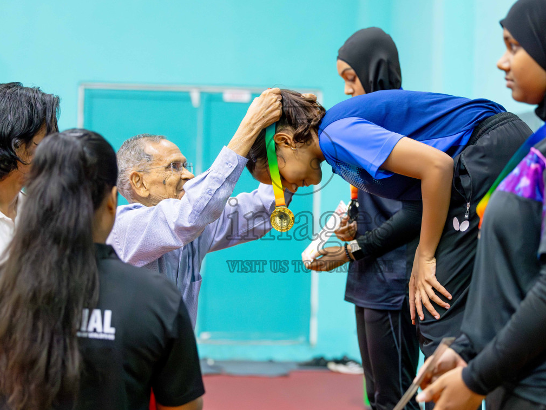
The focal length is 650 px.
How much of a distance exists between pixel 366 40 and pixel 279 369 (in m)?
3.15

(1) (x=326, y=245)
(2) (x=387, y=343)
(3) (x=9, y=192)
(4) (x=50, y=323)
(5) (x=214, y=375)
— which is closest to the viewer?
(4) (x=50, y=323)

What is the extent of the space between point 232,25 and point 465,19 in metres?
2.24

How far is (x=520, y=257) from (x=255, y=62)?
4.40 m

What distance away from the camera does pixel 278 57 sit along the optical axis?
17.6ft

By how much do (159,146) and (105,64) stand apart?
3.52 metres

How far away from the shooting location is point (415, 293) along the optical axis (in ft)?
6.11

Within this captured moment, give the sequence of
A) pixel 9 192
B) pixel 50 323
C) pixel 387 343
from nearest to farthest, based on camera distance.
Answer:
pixel 50 323
pixel 9 192
pixel 387 343

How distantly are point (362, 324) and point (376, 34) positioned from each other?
3.85ft

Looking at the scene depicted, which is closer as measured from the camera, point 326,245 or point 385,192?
point 385,192

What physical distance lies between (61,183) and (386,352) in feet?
5.07

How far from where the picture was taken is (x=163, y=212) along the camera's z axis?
1.79m

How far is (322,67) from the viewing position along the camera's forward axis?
5362 millimetres

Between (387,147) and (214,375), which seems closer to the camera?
(387,147)

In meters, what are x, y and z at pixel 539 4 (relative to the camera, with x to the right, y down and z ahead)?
(0.50, -0.38, 1.19)

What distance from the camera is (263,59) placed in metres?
5.37

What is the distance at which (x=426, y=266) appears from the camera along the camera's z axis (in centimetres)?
179

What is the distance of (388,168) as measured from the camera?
65.8 inches

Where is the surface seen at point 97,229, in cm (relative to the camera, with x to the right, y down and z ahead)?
(-33, 5, 124)

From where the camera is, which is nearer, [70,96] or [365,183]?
[365,183]

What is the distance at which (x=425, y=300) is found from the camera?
180 cm

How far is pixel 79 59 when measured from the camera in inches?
211

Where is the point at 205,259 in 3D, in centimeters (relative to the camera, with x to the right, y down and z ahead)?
(-53, 44, 528)
